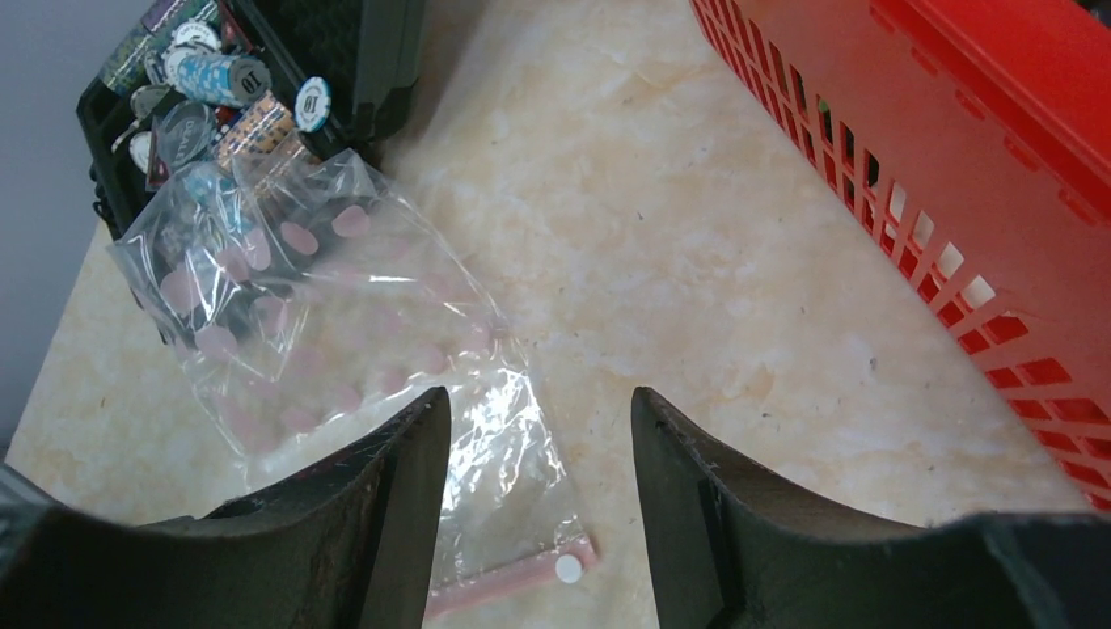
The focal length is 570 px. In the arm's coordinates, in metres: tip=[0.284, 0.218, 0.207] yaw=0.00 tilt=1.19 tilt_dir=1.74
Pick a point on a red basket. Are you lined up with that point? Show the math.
Red basket: pixel (936, 98)
Spot straight below the gripper: (682, 444)
Gap right in the picture ≈ 0.102 m
Gap up in the picture ≈ 0.068 m
Picture right, in the arm's axes = (cos(yaw), sin(yaw)) = (cos(0.00), sin(0.00)) = (1.000, 0.000)
Picture up, in the arm's axes = (-sin(yaw), cos(yaw)) = (0.000, 1.000)
Move = gap right × picture right + gap up × picture up = 0.102 × (1.000, 0.000) + 0.068 × (0.000, 1.000) = (0.102, 0.068) m
Target = tip + move = (0.284, 0.218) + (0.102, 0.068) = (0.386, 0.286) m
Distance to move = √(0.102² + 0.068²) = 0.123 m
Lined up (within 0.02 m)? 0.123 ≥ 0.02, so no
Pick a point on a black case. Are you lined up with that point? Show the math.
Black case: pixel (341, 39)
Spot straight below the gripper: (682, 444)
Gap right in the picture ≈ -0.207 m
Gap up in the picture ≈ 0.282 m
Picture right, in the arm's axes = (cos(yaw), sin(yaw)) = (cos(0.00), sin(0.00)) = (1.000, 0.000)
Picture up, in the arm's axes = (-sin(yaw), cos(yaw)) = (0.000, 1.000)
Move = gap right × picture right + gap up × picture up = -0.207 × (1.000, 0.000) + 0.282 × (0.000, 1.000) = (-0.207, 0.282) m
Target = tip + move = (0.284, 0.218) + (-0.207, 0.282) = (0.077, 0.500) m
Distance to move = √((-0.207)² + 0.282²) = 0.350 m
Lined up (within 0.02 m)? 0.350 ≥ 0.02, so no
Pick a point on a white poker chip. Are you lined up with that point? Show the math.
White poker chip: pixel (313, 97)
Spot straight below the gripper: (682, 444)
Gap right in the picture ≈ -0.237 m
Gap up in the picture ≈ 0.249 m
Picture right, in the arm's axes = (cos(yaw), sin(yaw)) = (cos(0.00), sin(0.00)) = (1.000, 0.000)
Picture up, in the arm's axes = (-sin(yaw), cos(yaw)) = (0.000, 1.000)
Move = gap right × picture right + gap up × picture up = -0.237 × (1.000, 0.000) + 0.249 × (0.000, 1.000) = (-0.237, 0.249) m
Target = tip + move = (0.284, 0.218) + (-0.237, 0.249) = (0.047, 0.467) m
Distance to move = √((-0.237)² + 0.249²) = 0.344 m
Lined up (within 0.02 m)? 0.344 ≥ 0.02, so no
